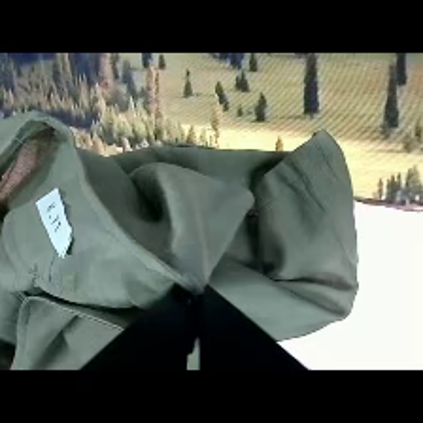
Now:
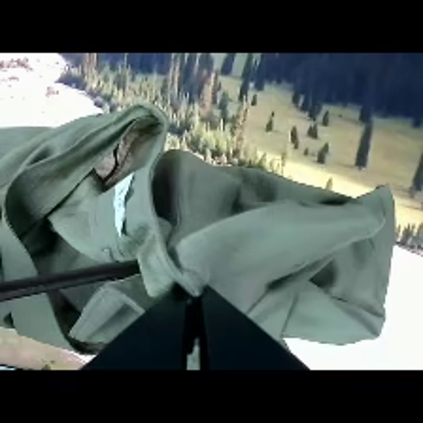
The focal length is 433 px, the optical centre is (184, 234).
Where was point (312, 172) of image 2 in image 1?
[253, 135]
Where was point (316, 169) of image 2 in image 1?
[257, 129]
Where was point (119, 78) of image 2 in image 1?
[5, 76]
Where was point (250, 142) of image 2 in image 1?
[170, 116]
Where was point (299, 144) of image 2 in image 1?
[229, 104]
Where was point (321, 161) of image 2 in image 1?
[261, 118]
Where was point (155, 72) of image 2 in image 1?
[41, 58]
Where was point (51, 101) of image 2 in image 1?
out of view
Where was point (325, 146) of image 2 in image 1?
[261, 98]
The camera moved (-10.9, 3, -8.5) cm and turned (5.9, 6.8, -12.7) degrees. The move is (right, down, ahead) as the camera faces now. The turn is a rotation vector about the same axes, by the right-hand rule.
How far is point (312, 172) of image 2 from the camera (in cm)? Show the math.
Same point in image 1: (253, 135)
Lens distortion: small
Corrected for the turn = (253, 135) rotated by (-5.9, -6.8, 12.7) degrees = (215, 193)
Shift in x = 215 - 312 = -97 px
Pixels from centre = 215 - 184 = 31 px
Depth = (focal length * move right - pixels from centre * move ahead) / shift = (433 * (-10.9) - 31 * (-8.5)) / (-97) = (-4719.7 - (-263.5)) / (-97) = -4456.2 / (-97) = 45.9 cm
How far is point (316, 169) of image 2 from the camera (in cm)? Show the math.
Same point in image 1: (257, 129)
Lens distortion: small
Corrected for the turn = (257, 129) rotated by (-5.9, -6.8, 12.7) degrees = (220, 188)
Shift in x = 220 - 316 = -96 px
Pixels from centre = 220 - 184 = 36 px
Depth = (focal length * move right - pixels from centre * move ahead) / shift = (433 * (-10.9) - 36 * (-8.5)) / (-96) = (-4719.7 - (-306)) / (-96) = -4413.7 / (-96) = 46.0 cm
